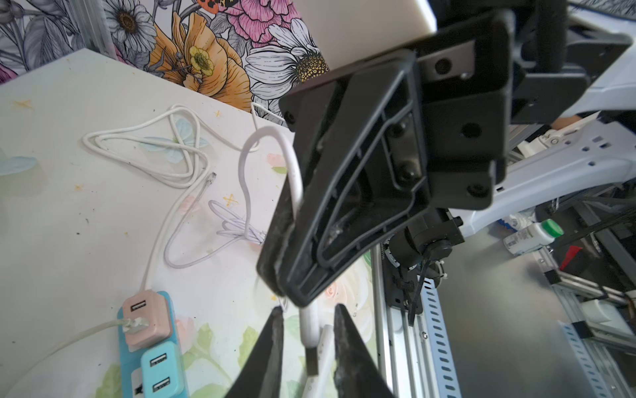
Query: Suppose you trimmed away the left half of the picture. Would most of the plug near (162, 364) remain?
Result: No.
Query: Imagine wiping the image blank with a sideways stroke beginning at the right border. Does the blue power strip near (129, 358) vanish ahead of the centre point?
Result: No.
Query: If the robot kept only the left half of the image, would the blue power strip near (129, 358) still be visible?
Result: Yes.
